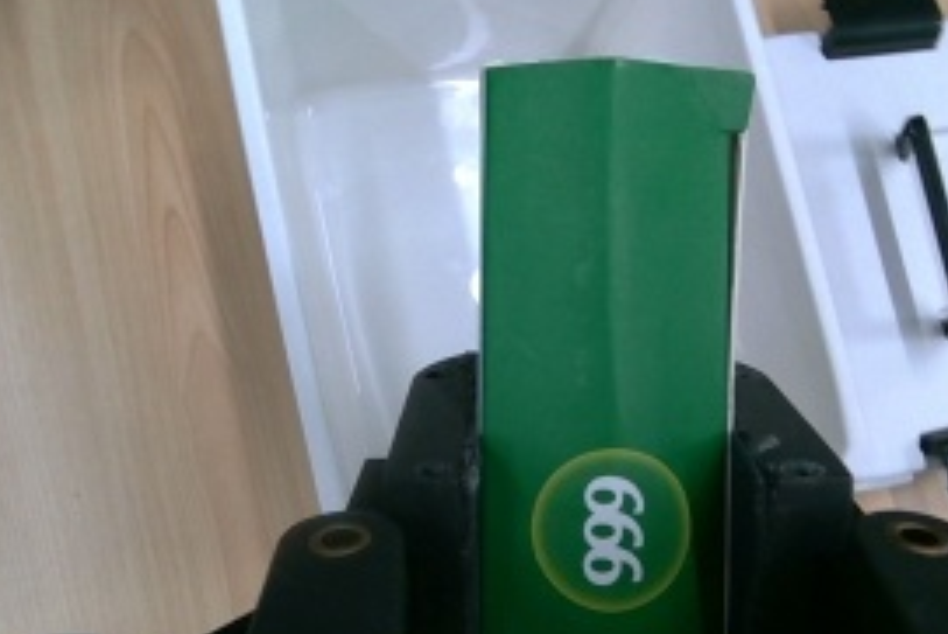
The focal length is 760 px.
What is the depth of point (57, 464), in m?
0.326
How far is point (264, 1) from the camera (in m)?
0.274
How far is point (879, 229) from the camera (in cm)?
38.9
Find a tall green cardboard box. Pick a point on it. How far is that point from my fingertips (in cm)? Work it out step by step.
Where the fingertips would meet: pixel (583, 422), depth ≈ 11.2 cm
Tall green cardboard box: pixel (610, 131), depth ≈ 8.1 cm
Forward = object depth − fingertip depth = 8.1 − 11.2 = -3.1 cm
Right of the fingertips ≈ 0.0 cm
Down from the fingertips ≈ -3.3 cm
Straight-line distance = √(forward² + right² + down²) = √((-3.1)² + 0.0² + (-3.3)²) = 4.5 cm
